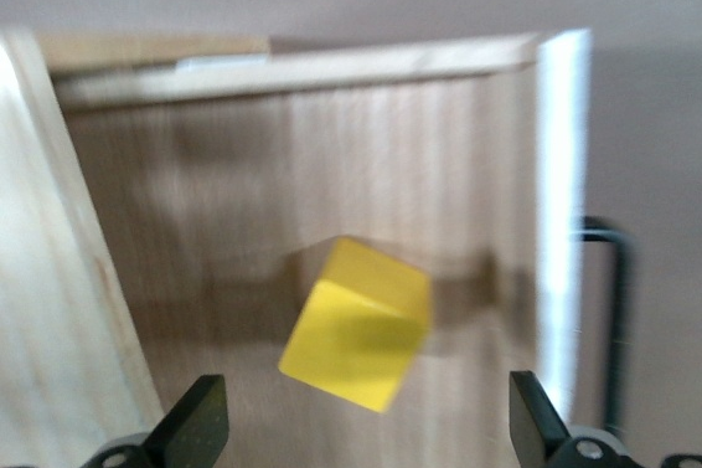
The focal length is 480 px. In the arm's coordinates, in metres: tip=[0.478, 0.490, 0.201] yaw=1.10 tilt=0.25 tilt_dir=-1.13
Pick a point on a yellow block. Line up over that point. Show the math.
Yellow block: at (357, 324)
Where the gripper would land: (380, 341)
Gap right in the picture ≈ -0.009 m
Gap up in the picture ≈ 0.008 m
Picture right, in the arm's axes = (cos(yaw), sin(yaw)) = (cos(1.10), sin(1.10)) = (0.454, 0.891)
Picture up, in the arm's axes = (-sin(yaw), cos(yaw)) = (-0.891, 0.454)
Move = gap right × picture right + gap up × picture up = -0.009 × (0.454, 0.891) + 0.008 × (-0.891, 0.454) = (-0.011, -0.004) m
Target = tip + move = (0.478, 0.490) + (-0.011, -0.004) = (0.467, 0.486) m
Distance to move = √((-0.011)² + (-0.004)²) = 0.012 m
Lined up already (within 0.02 m)? 0.012 < 0.02, so yes
